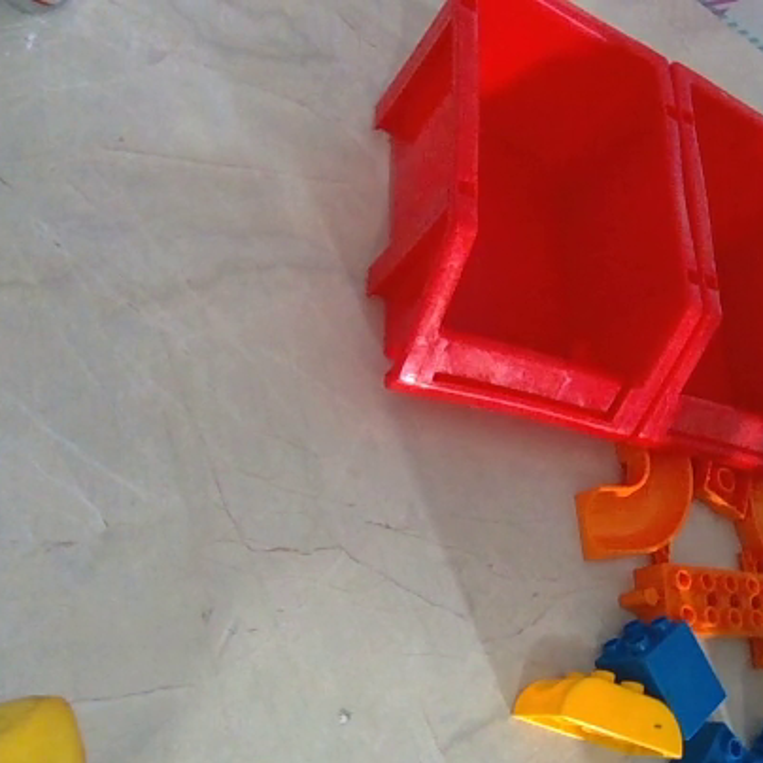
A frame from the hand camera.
[request] Which is nearer to bumping into the top border of the picture: the yellow brick at [599, 709] or the orange arch at [641, 507]?
[reply] the orange arch
[request] To drop the yellow brick at [599, 709] out of the shot soonest, which way should the camera pan, left or right?
[reply] left
